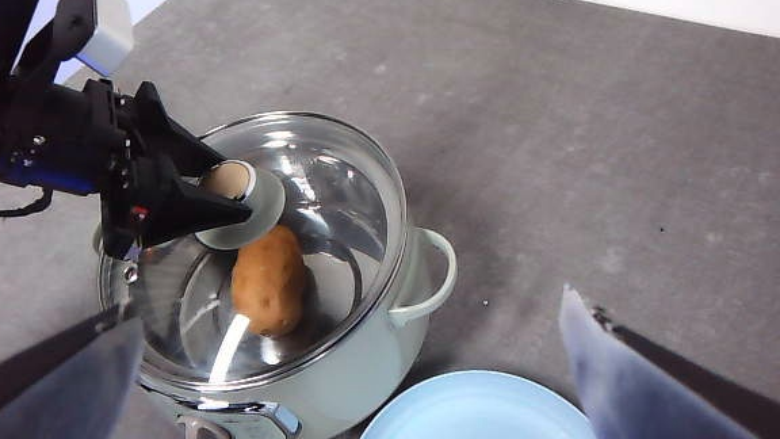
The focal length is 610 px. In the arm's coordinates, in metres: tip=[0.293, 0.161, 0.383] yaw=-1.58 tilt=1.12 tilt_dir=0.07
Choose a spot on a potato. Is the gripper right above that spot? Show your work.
Potato: at (268, 279)
Spot straight below the gripper: below the picture
Offset right in the picture ≈ -0.109 m
Offset up in the picture ≈ 0.202 m
Picture right, in the arm's axes = (cos(yaw), sin(yaw)) = (cos(-1.58), sin(-1.58)) = (-0.009, -1.000)
Picture up, in the arm's axes = (-sin(yaw), cos(yaw)) = (1.000, -0.009)
Move = offset right * picture right + offset up * picture up = -0.109 * (-0.009, -1.000) + 0.202 * (1.000, -0.009) = (0.203, 0.107) m
Goal = tip + move = (0.293, 0.161) + (0.203, 0.107) = (0.496, 0.268) m
Length of the move = sqrt(0.203^2 + 0.107^2) = 0.229 m
Lined up (within 0.02 m)? 0.229 >= 0.02, so no
